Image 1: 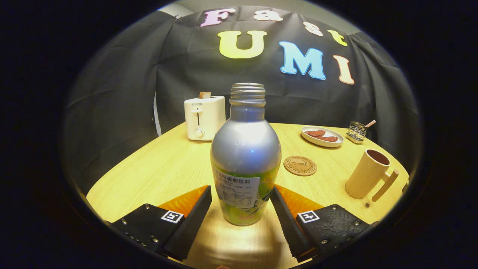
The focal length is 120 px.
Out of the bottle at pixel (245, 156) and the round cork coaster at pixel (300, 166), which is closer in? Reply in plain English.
Pretty sure it's the bottle.
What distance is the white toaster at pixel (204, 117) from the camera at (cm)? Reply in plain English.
That's 35.0cm.
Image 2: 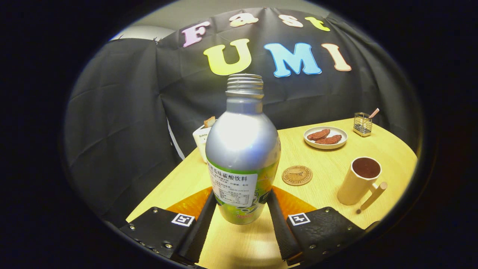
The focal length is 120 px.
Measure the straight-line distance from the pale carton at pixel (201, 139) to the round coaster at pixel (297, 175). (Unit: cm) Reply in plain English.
Around 34.2cm, point to point.
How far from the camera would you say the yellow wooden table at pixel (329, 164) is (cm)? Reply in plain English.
Depth: 29.7cm.
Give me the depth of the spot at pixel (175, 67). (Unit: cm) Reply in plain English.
About 63.1cm.
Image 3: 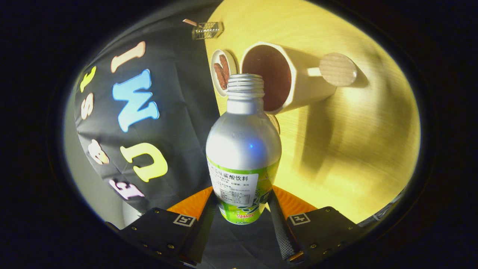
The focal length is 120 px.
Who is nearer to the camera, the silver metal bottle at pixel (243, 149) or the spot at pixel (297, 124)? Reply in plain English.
That's the silver metal bottle at pixel (243, 149).
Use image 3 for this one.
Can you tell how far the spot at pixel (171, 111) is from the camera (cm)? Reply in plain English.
Roughly 58.1cm.
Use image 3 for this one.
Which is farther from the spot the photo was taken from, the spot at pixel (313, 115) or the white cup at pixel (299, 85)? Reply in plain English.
The spot at pixel (313, 115) is farther.
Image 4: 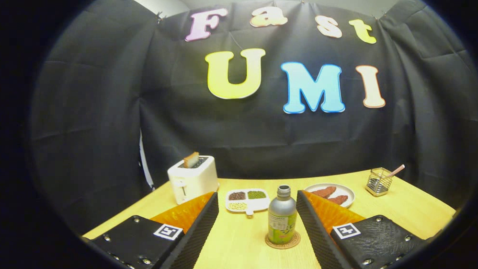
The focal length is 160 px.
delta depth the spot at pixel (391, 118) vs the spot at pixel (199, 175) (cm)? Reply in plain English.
The spot at pixel (391, 118) is farther by 17.2cm.
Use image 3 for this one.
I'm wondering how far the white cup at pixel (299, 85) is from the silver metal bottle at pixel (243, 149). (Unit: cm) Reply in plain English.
roughly 8.0cm
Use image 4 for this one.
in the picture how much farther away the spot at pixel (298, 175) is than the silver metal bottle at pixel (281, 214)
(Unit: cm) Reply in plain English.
About 48.2cm further away.
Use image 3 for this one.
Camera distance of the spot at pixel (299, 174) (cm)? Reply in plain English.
Approximately 28.7cm.
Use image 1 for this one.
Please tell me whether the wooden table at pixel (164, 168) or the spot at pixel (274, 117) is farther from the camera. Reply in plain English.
The spot at pixel (274, 117), I'd say.
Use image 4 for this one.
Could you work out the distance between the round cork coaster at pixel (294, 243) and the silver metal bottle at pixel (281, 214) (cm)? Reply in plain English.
~14.4cm
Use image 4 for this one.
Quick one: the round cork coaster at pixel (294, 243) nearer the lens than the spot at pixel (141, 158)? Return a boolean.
True
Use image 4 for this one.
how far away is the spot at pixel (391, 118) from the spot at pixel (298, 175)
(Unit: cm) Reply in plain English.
That's roughly 71.8cm.
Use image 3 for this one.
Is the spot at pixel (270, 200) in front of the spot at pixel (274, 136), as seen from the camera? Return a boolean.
False
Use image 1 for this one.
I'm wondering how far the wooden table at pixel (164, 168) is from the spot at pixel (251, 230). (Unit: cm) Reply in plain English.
roughly 25.2cm
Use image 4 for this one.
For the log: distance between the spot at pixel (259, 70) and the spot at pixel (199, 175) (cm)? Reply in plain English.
About 60.6cm.
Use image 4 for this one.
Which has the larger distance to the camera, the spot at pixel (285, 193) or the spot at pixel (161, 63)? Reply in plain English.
The spot at pixel (161, 63), I'd say.
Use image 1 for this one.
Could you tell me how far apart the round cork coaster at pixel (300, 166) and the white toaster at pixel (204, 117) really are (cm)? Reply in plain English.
Estimated: 30.5cm.
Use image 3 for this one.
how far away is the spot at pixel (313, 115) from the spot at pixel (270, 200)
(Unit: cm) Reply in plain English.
Best guess: 17.8cm.
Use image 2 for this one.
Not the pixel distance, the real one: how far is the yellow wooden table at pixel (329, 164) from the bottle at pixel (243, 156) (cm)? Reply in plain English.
About 35.0cm.
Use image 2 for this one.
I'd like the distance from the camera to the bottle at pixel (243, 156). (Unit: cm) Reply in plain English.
The camera is 7.6cm from the bottle at pixel (243, 156).
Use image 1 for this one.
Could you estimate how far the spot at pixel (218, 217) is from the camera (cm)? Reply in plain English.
That's 15.3cm.
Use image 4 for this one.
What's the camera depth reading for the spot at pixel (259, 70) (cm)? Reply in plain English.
Maybe 71.4cm.
